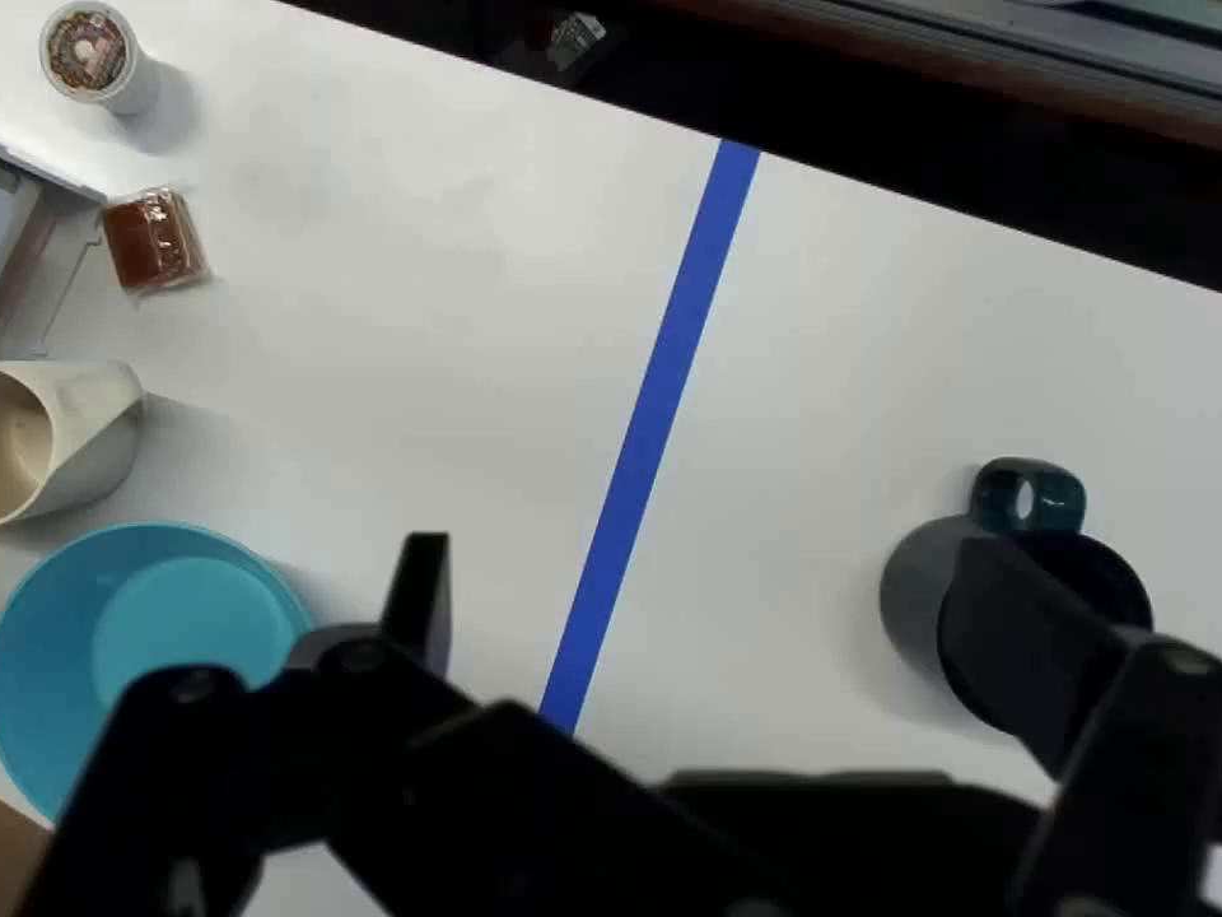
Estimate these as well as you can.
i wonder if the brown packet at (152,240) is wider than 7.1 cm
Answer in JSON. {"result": false}
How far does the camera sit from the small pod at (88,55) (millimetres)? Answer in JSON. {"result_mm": 506}
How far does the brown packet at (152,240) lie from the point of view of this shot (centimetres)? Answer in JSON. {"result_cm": 53.7}
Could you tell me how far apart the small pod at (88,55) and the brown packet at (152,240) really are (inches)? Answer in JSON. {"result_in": 3.9}
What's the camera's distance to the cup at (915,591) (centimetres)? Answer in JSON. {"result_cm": 48.6}
